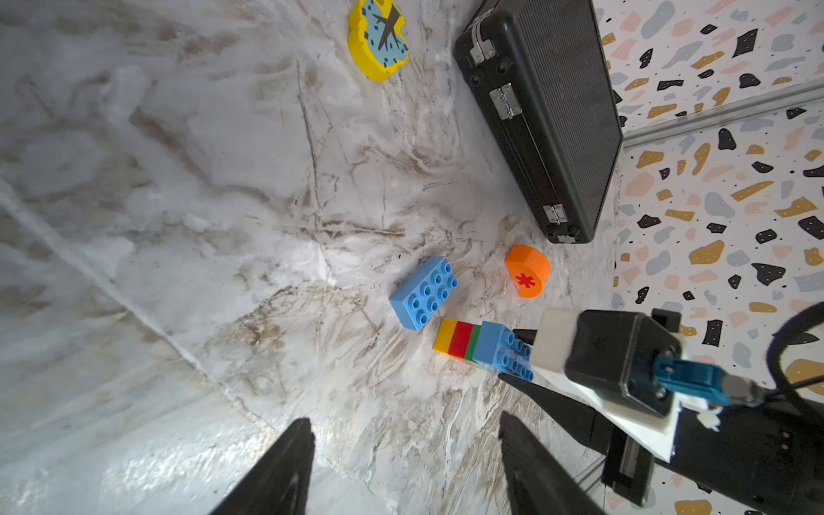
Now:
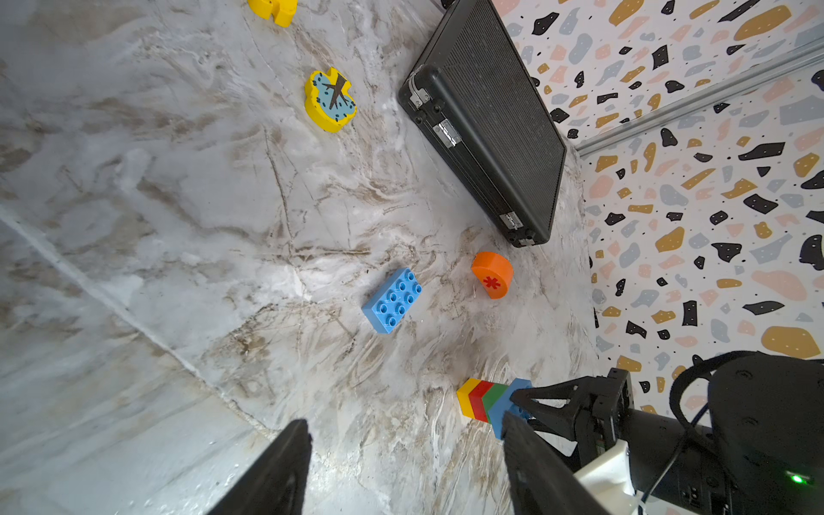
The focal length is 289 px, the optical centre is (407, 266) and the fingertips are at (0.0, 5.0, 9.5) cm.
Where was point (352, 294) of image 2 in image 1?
[381, 281]
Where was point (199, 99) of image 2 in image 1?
[217, 9]
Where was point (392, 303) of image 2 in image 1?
[425, 297]
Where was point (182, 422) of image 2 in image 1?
[177, 422]
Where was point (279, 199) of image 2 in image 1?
[308, 158]
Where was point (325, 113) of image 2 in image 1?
[373, 54]
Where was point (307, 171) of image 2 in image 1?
[343, 126]
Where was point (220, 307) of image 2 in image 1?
[230, 286]
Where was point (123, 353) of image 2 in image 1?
[106, 337]
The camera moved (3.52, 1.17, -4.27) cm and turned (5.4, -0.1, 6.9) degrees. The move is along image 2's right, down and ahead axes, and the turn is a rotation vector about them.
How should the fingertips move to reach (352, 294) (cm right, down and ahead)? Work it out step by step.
Match in image 1: (381, 281)
Lens distortion: small
Without the rotation = (381, 281) rotated by (-5.4, 0.1, -6.9) degrees = (385, 311)
Parallax in x = 385 - 352 = 33 px
Pixels from centre = 385 - 407 = -22 px
Depth = (focal length * move right - pixels from centre * move ahead) / parallax = (289 * 3.52 - (-22) * (-4.27)) / 33 = (1017.28 - 93.94) / 33 = 923.34 / 33 = 28.0 cm
Right of the camera ~ -5.3 cm
Down from the camera ~ 2.5 cm
From the fingertips = (right, down, depth) - fingertips = (-5.3, 2.5, 28.0) - (0.0, 5.0, 9.5) = (-5.3, -2.5, 18.5) cm
Would the fingertips close on that exact spot? no
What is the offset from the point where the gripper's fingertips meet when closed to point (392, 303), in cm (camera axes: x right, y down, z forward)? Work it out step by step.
Match in image 1: (425, 297)
Lens distortion: small
Without the rotation = (425, 297) rotated by (-5.4, 0.1, -6.9) degrees = (431, 322)
Parallax in x = 431 - 392 = 39 px
Pixels from centre = 431 - 407 = 24 px
Depth = (focal length * move right - pixels from centre * move ahead) / parallax = (289 * 3.52 - 24 * (-4.27)) / 39 = (1017.28 - (-102.48)) / 39 = 1119.76 / 39 = 28.7 cm
Right of the camera ~ -1.5 cm
Down from the camera ~ 3.4 cm
From the fingertips = (right, down, depth) - fingertips = (-1.5, 3.4, 28.7) - (0.0, 5.0, 9.5) = (-1.5, -1.6, 19.2) cm
Would the fingertips close on that exact spot? no
